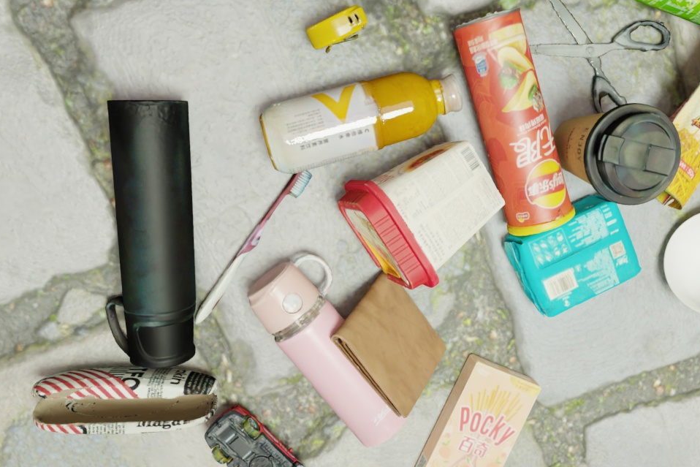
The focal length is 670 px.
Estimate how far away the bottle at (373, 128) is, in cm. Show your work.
Edge pixels: (266, 143), (460, 93)
Real size across the view ≈ 19.2 cm
Apparent size = √((460 − 266)² + (143 − 93)²) = 200 px
Distance = focal length × real size ÷ apparent size = 670 × 19.2 ÷ 200 = 64.3 cm
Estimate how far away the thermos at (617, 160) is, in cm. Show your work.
Edge pixels: (557, 152), (680, 152)
Real size across the view ≈ 12.0 cm
Apparent size = 680 − 557 = 123 px
Distance = focal length × real size ÷ apparent size = 670 × 12.0 ÷ 123 = 65.4 cm
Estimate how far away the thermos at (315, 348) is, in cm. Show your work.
Edge pixels: (279, 263), (371, 446)
Real size across the view ≈ 20.6 cm
Apparent size = √((371 − 279)² + (446 − 263)²) = 205 px
Distance = focal length × real size ÷ apparent size = 670 × 20.6 ÷ 205 = 67.3 cm
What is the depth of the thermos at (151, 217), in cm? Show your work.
Edge pixels: (151, 100), (151, 367)
Real size across the view ≈ 24.6 cm
Apparent size = 367 − 100 = 267 px
Distance = focal length × real size ÷ apparent size = 670 × 24.6 ÷ 267 = 61.7 cm
